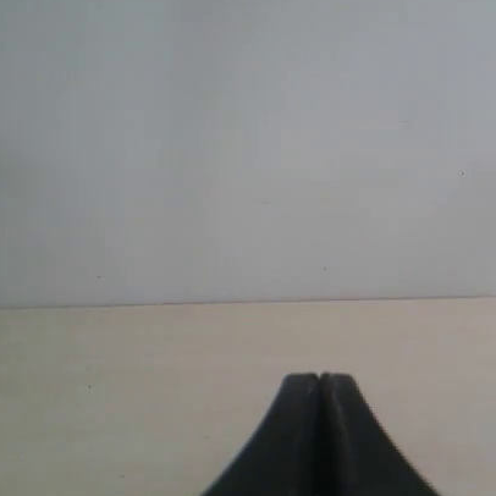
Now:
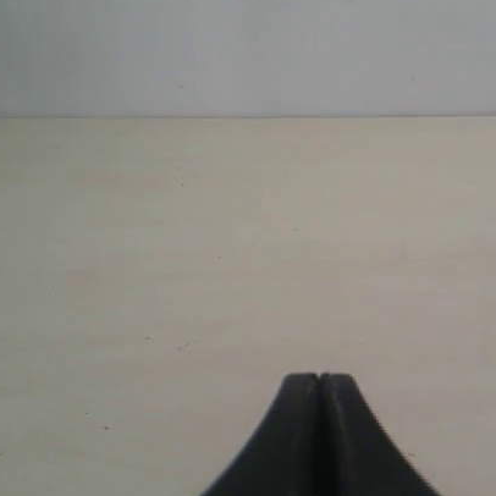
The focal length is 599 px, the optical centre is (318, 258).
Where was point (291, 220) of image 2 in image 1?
[201, 422]
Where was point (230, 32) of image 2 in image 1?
[149, 225]
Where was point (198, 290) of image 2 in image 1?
out of view
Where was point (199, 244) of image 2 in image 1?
[101, 457]
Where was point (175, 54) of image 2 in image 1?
[93, 244]
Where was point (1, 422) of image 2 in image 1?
out of view
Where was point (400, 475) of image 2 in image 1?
on the gripper
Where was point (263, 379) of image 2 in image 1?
out of view
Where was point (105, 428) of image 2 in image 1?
out of view
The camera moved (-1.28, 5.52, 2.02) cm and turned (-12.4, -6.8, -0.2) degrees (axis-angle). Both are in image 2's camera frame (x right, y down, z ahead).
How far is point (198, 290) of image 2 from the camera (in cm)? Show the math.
Same point in image 1: out of view, so can't triangulate
Estimated depth ~ 42.0 cm
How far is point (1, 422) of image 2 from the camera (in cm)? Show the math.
Same point in image 1: out of view, so can't triangulate
Estimated depth ~ 32.3 cm
